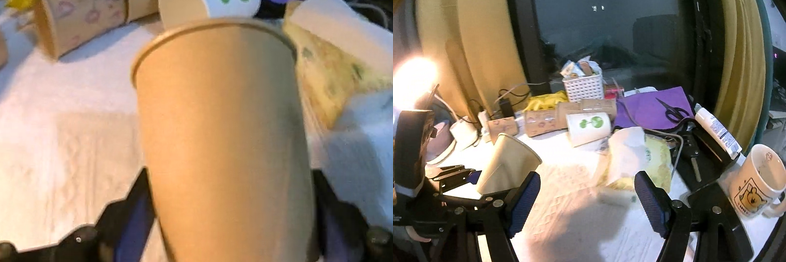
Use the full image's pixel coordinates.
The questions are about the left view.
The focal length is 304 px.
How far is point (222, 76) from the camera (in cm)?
9.2
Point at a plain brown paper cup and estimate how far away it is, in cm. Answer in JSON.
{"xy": [222, 136], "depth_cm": 8.8}
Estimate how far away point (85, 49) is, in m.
0.28
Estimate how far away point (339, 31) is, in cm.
22.7
